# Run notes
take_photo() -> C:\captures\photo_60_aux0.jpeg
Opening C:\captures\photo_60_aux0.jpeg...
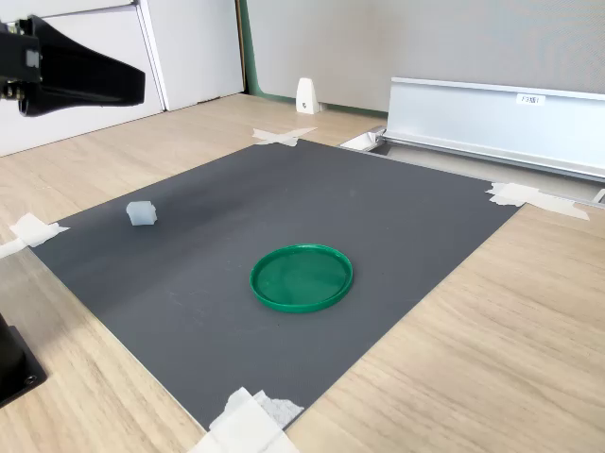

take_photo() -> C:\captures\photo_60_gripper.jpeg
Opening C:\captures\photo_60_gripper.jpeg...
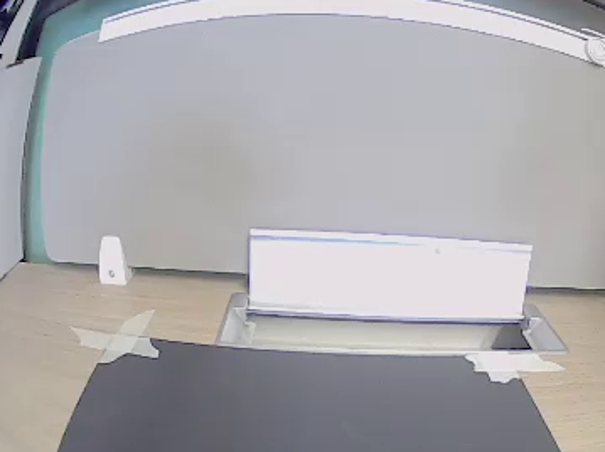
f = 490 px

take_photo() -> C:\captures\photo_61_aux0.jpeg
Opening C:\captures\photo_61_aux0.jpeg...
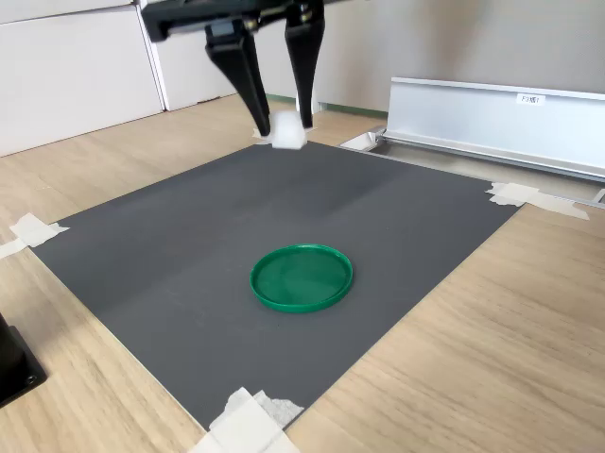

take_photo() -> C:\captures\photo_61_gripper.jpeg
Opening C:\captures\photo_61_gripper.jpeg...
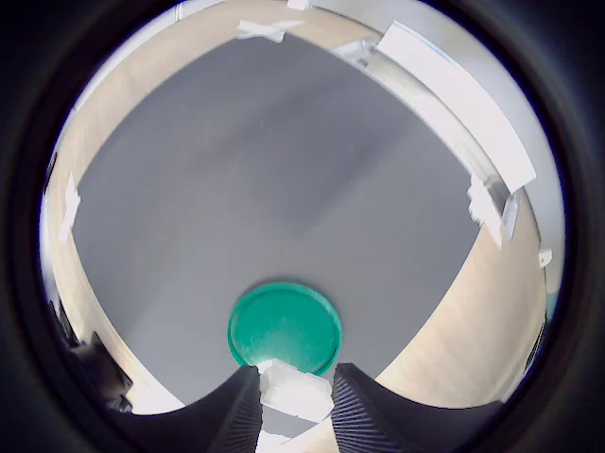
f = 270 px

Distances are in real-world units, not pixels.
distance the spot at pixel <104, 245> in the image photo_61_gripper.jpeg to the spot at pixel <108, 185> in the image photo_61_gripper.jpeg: 2.5 inches
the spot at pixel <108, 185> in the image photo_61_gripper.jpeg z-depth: 7.4 inches
